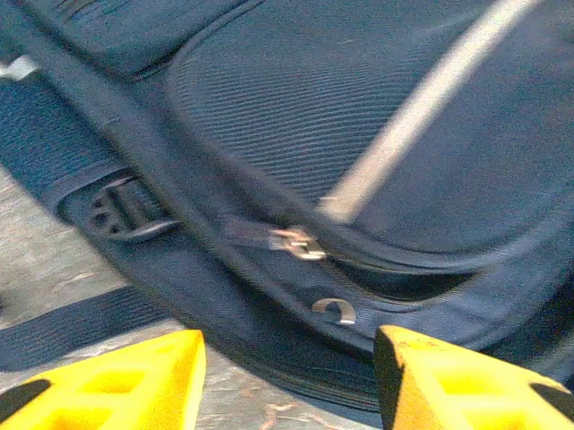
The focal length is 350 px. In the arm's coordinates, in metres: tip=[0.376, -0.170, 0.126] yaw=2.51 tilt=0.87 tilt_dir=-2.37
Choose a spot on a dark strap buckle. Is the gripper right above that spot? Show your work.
Dark strap buckle: at (126, 215)
Going straight down, the gripper lands at: (259, 354)
Offset right in the image ≈ -0.065 m
Offset up in the image ≈ 0.060 m
Image right, in the arm's axes = (cos(yaw), sin(yaw)) = (cos(2.51), sin(2.51)) = (-0.807, 0.590)
Image up, in the arm's axes = (-sin(yaw), cos(yaw)) = (-0.590, -0.807)
Move = offset right × image right + offset up × image up = -0.065 × (-0.807, 0.590) + 0.060 × (-0.590, -0.807) = (0.017, -0.087) m
Goal = tip + move = (0.376, -0.170) + (0.017, -0.087) = (0.393, -0.257) m
Distance to move = √(0.017² + (-0.087)²) = 0.089 m
Lined up (within 0.02 m)? 0.089 ≥ 0.02, so no
